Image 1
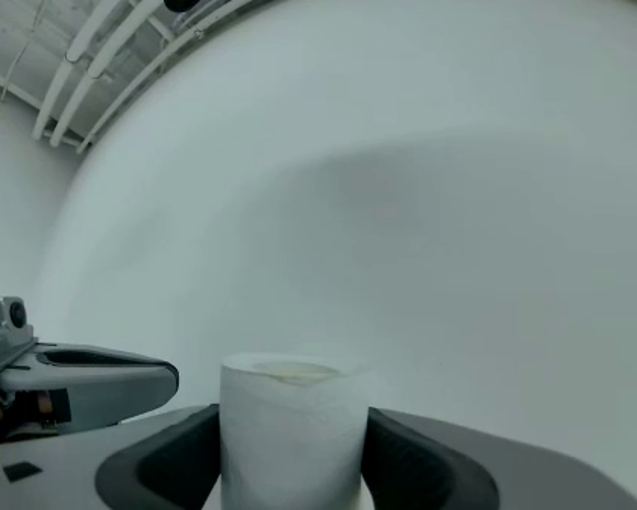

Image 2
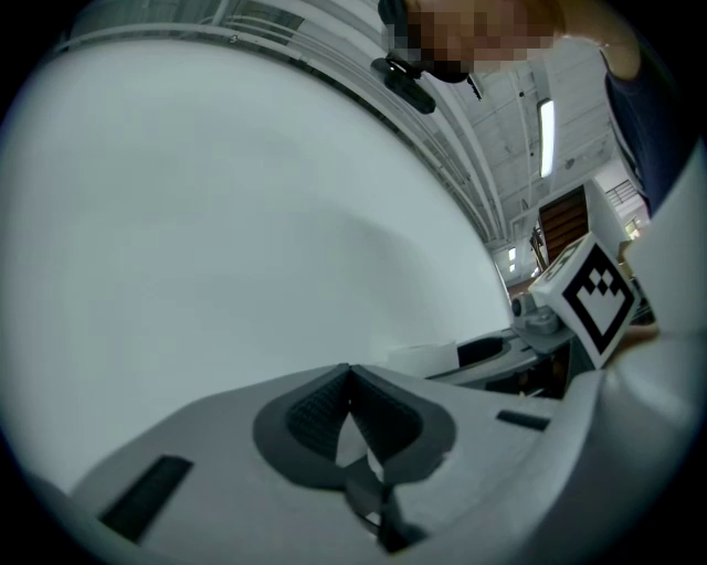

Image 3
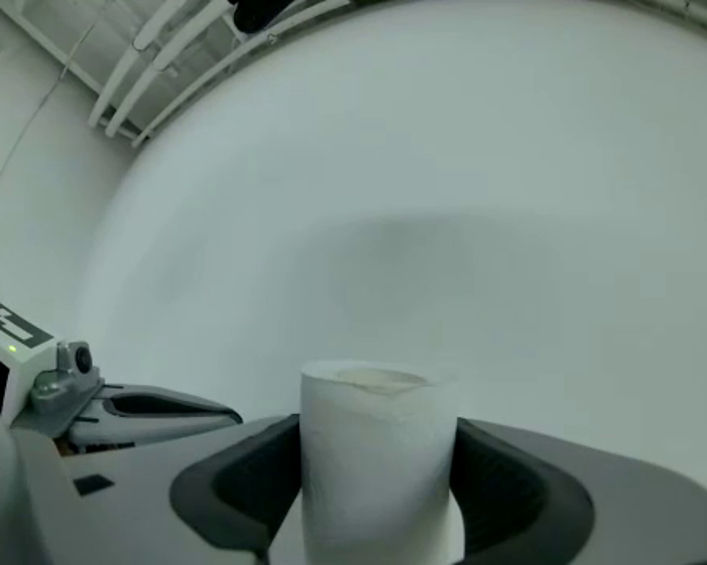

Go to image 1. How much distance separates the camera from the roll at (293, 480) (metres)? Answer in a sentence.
Relative to the camera, the roll at (293, 480) sits at a depth of 0.051 m.
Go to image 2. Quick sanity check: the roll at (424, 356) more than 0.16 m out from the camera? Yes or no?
No.
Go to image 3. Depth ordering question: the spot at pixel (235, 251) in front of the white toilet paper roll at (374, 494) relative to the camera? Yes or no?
No.
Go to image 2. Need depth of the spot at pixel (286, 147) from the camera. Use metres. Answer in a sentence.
The distance from the camera to the spot at pixel (286, 147) is 0.204 m.
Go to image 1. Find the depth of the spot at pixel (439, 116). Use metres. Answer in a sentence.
The range from the camera to the spot at pixel (439, 116) is 0.188 m.
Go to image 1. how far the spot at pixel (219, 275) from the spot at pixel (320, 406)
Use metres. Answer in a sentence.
Measured point to point, the spot at pixel (219, 275) and the spot at pixel (320, 406) are 0.174 m apart.
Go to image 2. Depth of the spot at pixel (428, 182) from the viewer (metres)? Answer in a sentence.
The spot at pixel (428, 182) is at a depth of 0.852 m.
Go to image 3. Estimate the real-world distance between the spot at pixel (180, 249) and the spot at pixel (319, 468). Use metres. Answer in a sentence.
Measured point to point, the spot at pixel (180, 249) and the spot at pixel (319, 468) are 0.434 m apart.
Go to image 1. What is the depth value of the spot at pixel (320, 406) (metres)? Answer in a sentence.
The distance between the lens and the spot at pixel (320, 406) is 0.059 m.
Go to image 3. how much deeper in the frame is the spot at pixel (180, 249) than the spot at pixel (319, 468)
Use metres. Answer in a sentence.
From the camera, the spot at pixel (180, 249) is more distant than the spot at pixel (319, 468) by 0.306 m.
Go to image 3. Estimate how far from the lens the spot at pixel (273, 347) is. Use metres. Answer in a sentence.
In camera coordinates, the spot at pixel (273, 347) has a depth of 0.216 m.
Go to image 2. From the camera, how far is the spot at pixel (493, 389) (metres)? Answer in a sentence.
The depth at the spot at pixel (493, 389) is 0.082 m.
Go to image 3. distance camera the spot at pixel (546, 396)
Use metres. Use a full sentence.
The distance between the camera and the spot at pixel (546, 396) comes out to 0.115 m.
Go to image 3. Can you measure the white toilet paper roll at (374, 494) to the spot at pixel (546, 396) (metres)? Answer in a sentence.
A string stretched from the white toilet paper roll at (374, 494) to the spot at pixel (546, 396) would measure 0.132 m.
